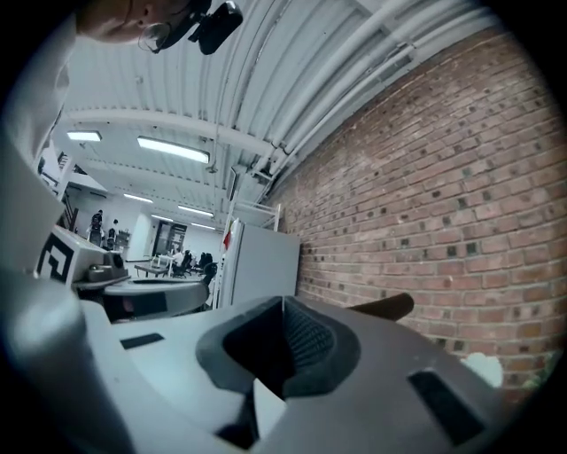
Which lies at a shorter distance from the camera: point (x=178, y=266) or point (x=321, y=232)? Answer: point (x=321, y=232)
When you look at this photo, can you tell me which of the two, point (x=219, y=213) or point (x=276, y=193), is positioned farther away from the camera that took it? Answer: point (x=219, y=213)
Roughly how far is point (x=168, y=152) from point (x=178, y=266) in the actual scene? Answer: 376 cm
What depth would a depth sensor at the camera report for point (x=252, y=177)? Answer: 195 cm
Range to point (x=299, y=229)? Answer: 128 cm
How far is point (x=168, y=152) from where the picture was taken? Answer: 135 cm
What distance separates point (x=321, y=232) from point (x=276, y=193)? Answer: 130 cm
